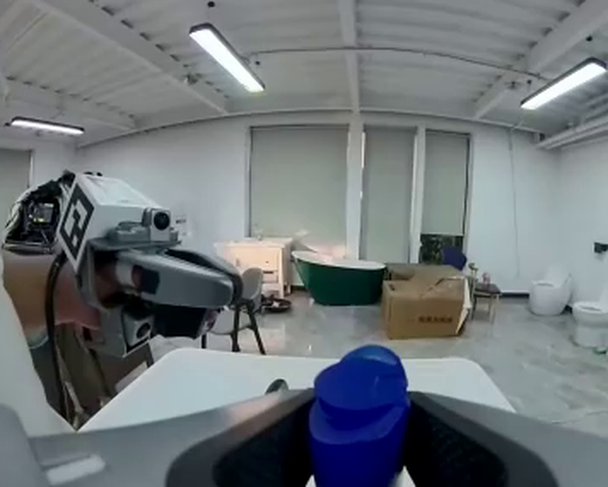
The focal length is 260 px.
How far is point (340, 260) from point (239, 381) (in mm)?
2900

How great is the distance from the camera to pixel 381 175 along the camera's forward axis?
3.88m

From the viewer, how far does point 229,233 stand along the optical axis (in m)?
4.39

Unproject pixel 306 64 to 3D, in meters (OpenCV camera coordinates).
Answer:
(-0.051, -2.114, 2.801)

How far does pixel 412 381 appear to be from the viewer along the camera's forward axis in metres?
0.89

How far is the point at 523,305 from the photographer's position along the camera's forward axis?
2.89 meters

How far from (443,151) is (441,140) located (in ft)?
0.55

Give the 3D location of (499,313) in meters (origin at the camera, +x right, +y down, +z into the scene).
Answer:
(2.592, 0.916, 2.725)

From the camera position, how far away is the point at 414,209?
12.244ft

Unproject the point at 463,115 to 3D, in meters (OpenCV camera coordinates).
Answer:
(2.186, -1.924, 3.080)

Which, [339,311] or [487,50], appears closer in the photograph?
[487,50]

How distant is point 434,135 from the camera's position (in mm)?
3577

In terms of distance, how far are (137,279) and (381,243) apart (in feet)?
13.17

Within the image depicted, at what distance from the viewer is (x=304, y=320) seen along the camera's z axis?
2990mm

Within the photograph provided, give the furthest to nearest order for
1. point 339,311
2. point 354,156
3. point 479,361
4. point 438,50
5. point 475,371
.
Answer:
point 354,156, point 339,311, point 438,50, point 479,361, point 475,371

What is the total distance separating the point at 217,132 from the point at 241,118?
0.47 m

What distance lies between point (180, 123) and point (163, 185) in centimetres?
111.9

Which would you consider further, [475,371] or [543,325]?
[543,325]

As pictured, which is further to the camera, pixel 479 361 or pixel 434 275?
pixel 434 275

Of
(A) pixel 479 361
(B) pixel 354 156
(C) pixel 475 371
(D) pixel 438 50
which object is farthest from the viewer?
(B) pixel 354 156

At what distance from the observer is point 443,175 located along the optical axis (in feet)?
11.81

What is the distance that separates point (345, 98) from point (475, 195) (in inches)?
95.57

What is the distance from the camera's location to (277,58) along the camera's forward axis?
2.71 m
